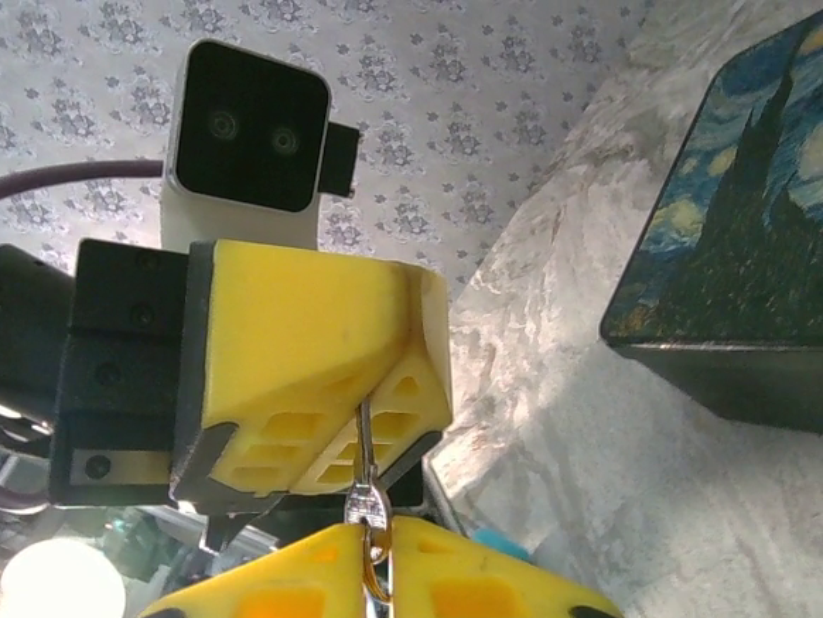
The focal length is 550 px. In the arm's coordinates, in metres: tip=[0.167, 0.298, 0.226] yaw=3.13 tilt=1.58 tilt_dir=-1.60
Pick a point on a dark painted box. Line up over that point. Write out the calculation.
Dark painted box: at (717, 300)
Spot straight below the gripper: below the image
Gap right in the image ~ 0.075 m
Gap up in the image ~ 0.135 m
Image right, in the arm's axes = (cos(yaw), sin(yaw)) = (cos(3.13), sin(3.13)) = (-1.000, 0.012)
Image up, in the arm's axes = (-sin(yaw), cos(yaw)) = (-0.012, -1.000)
Move = gap right * image right + gap up * image up = 0.075 * (-1.000, 0.012) + 0.135 * (-0.012, -1.000) = (-0.077, -0.134) m
New position = tip + move = (0.167, 0.298) + (-0.077, -0.134) = (0.090, 0.164) m
Length of the move = sqrt((-0.077)**2 + (-0.134)**2) = 0.155 m
Lined up to begin with (within 0.02 m)? 0.155 >= 0.02, so no
